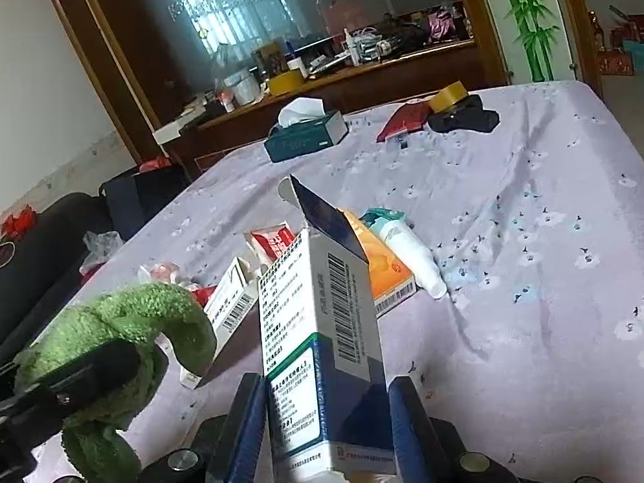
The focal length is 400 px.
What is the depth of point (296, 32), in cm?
109.7
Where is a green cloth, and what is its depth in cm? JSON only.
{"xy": [153, 309], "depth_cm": 17.4}
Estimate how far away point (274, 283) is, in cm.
13.1
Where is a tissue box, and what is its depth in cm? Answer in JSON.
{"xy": [307, 136], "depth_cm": 71.4}
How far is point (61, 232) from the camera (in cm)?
130.9
